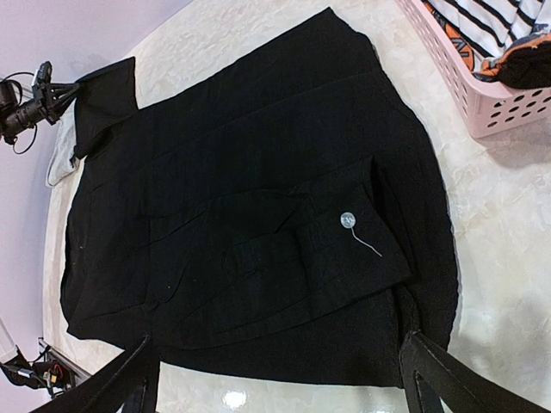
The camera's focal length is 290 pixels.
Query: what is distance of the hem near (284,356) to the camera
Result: 8.8 in or so.
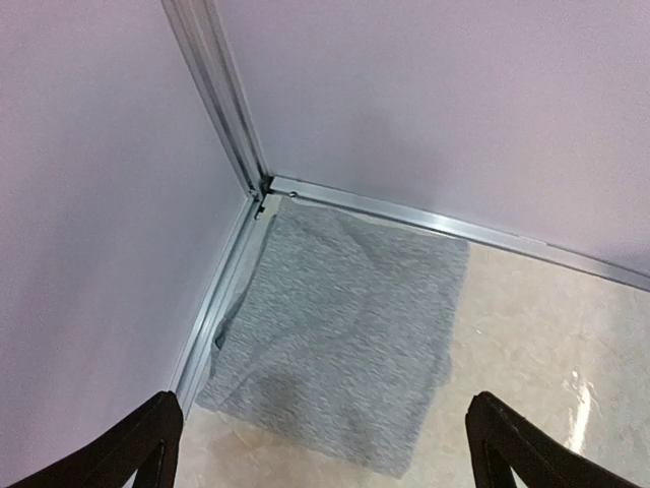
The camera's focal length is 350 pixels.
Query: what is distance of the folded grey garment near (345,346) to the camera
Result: 13.0 in or so.
